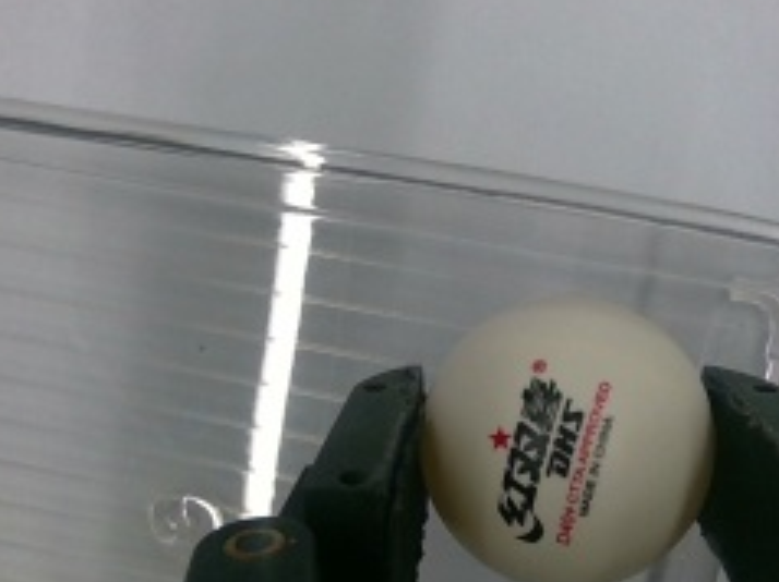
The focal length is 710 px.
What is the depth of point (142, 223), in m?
0.165
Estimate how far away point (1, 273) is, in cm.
17.1
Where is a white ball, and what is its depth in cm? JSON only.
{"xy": [564, 420], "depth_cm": 7.6}
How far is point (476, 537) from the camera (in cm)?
8.1
